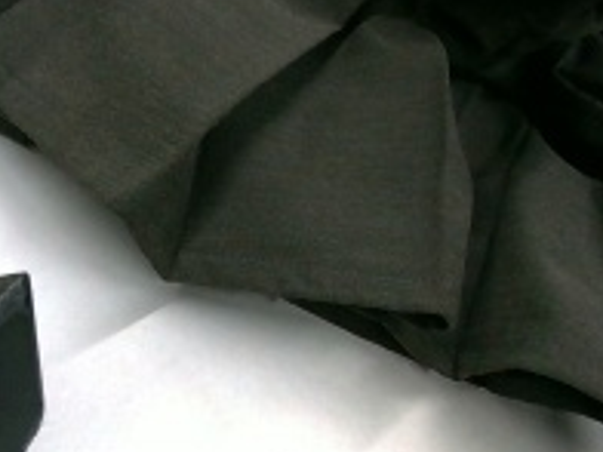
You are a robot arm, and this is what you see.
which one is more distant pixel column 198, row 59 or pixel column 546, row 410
pixel column 546, row 410
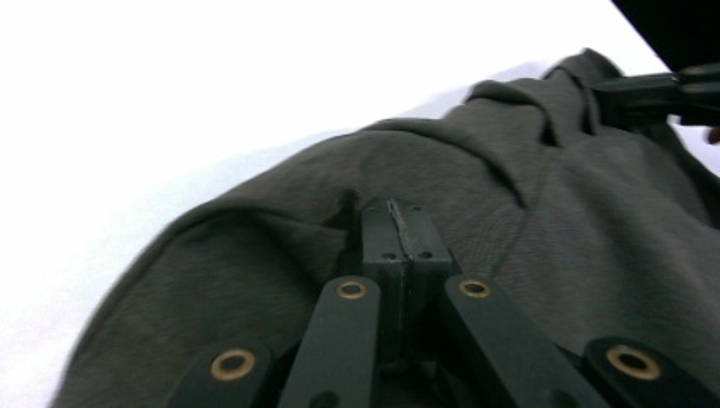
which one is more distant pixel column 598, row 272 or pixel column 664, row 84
pixel column 664, row 84
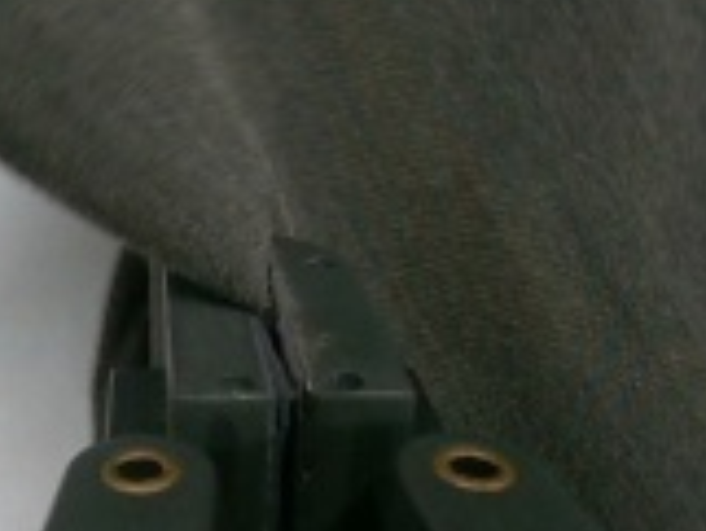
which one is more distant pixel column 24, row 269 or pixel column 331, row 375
pixel column 24, row 269
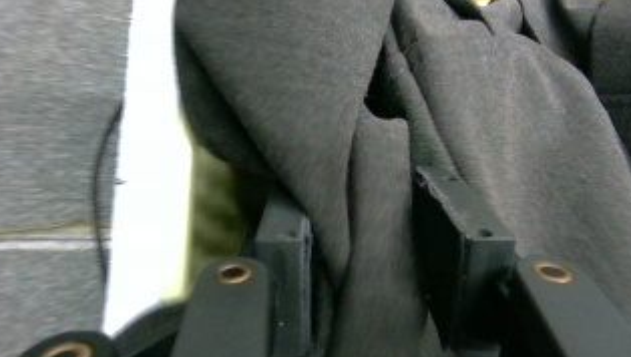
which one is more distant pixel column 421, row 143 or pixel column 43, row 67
pixel column 43, row 67
